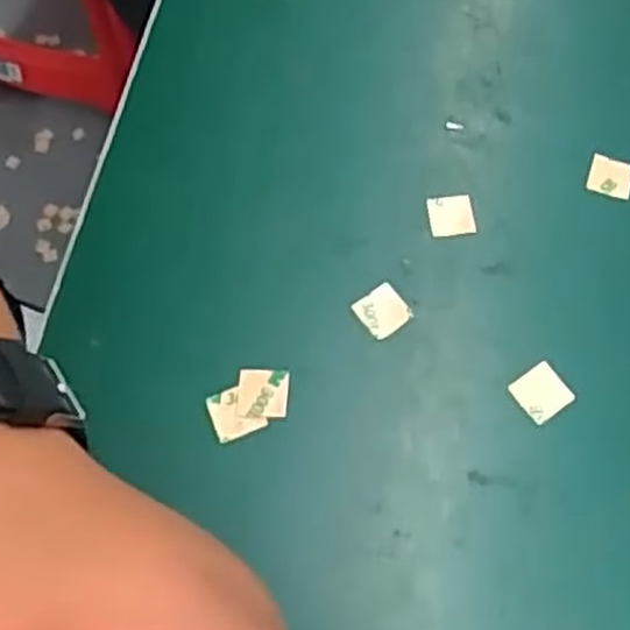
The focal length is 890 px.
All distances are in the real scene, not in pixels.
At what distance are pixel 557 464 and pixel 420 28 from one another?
0.173 meters

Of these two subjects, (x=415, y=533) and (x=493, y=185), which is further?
(x=493, y=185)

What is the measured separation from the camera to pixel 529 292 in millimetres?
291

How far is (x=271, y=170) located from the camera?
1.025 ft

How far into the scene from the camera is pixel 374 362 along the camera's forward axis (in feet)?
0.935

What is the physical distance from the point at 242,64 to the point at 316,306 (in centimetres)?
10.6

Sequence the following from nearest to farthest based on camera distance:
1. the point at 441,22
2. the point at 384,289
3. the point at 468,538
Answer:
the point at 468,538 → the point at 384,289 → the point at 441,22

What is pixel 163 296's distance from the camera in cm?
29.4

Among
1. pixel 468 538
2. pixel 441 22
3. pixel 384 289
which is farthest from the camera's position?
pixel 441 22

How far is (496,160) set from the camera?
0.316 meters

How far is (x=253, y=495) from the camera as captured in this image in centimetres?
27.1

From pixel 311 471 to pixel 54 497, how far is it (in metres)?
0.090

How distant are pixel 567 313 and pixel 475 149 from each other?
71 mm

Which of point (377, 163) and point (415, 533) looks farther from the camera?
point (377, 163)

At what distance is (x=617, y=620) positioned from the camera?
9.90 inches

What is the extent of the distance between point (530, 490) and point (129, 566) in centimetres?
12.7

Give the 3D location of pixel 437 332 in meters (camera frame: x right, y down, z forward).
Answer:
(0.040, 0.005, 0.289)

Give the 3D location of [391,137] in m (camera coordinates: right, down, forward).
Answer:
(0.028, -0.065, 0.319)

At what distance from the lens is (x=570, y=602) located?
0.254 m

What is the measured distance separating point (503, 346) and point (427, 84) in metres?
0.107

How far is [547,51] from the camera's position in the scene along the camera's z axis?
0.336m

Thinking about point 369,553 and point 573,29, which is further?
point 573,29

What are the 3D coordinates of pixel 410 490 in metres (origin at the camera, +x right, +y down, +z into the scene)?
(0.029, 0.052, 0.269)
